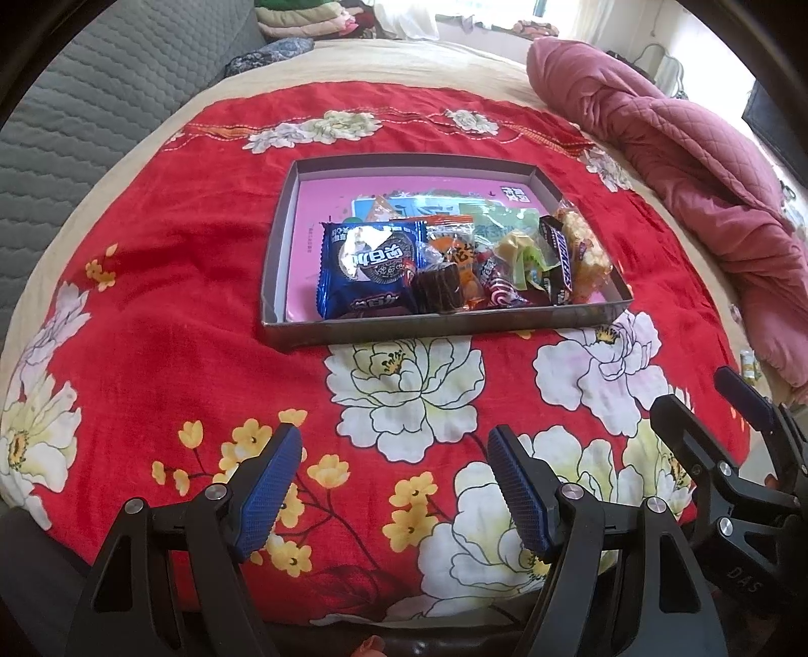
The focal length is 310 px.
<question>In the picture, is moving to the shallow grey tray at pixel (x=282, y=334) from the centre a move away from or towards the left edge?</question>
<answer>towards</answer>
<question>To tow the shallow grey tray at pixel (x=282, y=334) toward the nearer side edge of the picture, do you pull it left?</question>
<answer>yes</answer>
